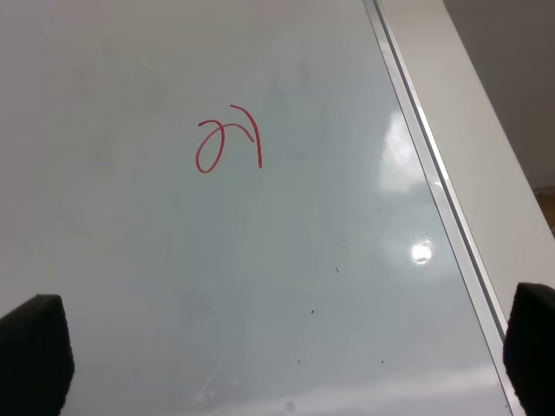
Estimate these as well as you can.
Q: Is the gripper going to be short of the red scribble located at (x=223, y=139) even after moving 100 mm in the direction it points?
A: yes
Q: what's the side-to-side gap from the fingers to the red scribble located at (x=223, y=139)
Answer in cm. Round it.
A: left: 5 cm
